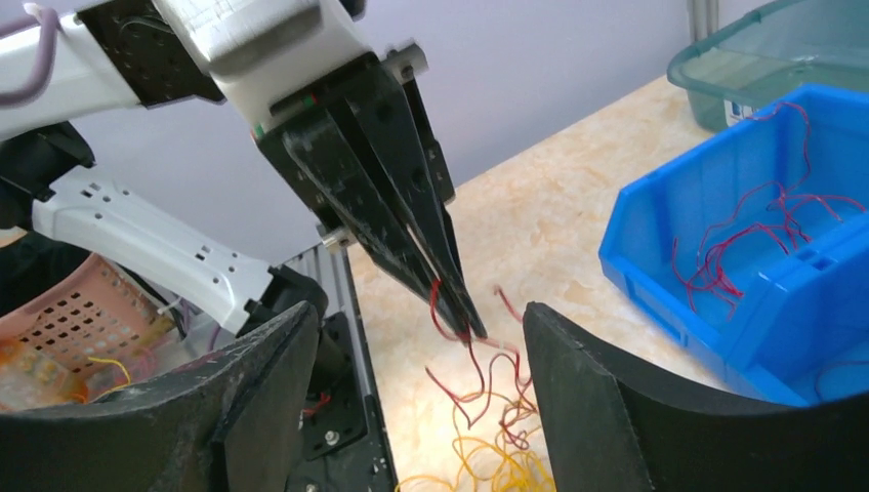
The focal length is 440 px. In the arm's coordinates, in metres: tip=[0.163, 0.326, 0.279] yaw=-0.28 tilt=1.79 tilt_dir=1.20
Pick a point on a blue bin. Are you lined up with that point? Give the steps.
Blue bin: at (783, 345)
Going straight down, the gripper lands: below the image
Error right in the image ≈ 0.178 m
Error up in the image ≈ 0.090 m
Image right, in the arm's axes = (cos(yaw), sin(yaw)) = (cos(-0.28), sin(-0.28)) = (0.961, -0.276)
Image up, in the arm's axes = (-sin(yaw), cos(yaw)) = (0.276, 0.961)
Move = error right · image right + error up · image up = 0.178 · (0.961, -0.276) + 0.090 · (0.276, 0.961) = (0.196, 0.037) m
Goal = tip + move = (0.163, 0.326) + (0.196, 0.037) = (0.359, 0.363) m
Length of the move = √(0.196² + 0.037²) = 0.199 m
Lined up (within 0.02 m)? 0.199 ≥ 0.02, so no
